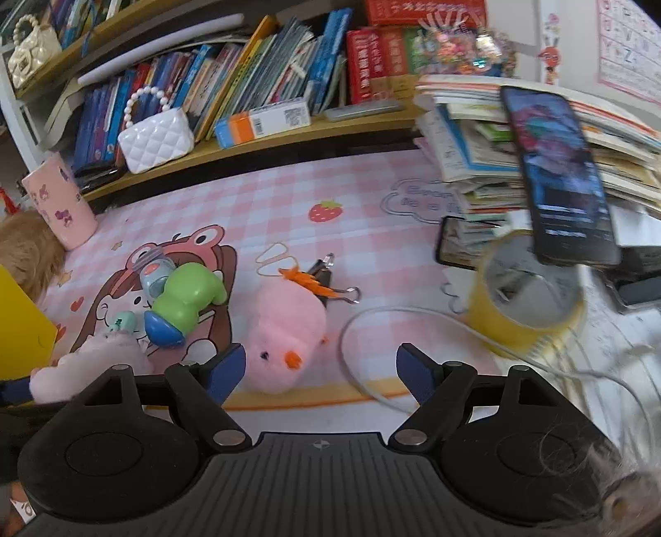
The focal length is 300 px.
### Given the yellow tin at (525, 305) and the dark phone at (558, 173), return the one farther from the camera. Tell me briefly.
The yellow tin is further.

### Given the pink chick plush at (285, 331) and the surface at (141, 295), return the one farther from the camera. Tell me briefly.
The surface at (141, 295) is further.

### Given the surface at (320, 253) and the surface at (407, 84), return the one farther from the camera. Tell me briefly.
The surface at (407, 84) is further.

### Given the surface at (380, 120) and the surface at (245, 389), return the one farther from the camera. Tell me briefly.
The surface at (380, 120) is further.

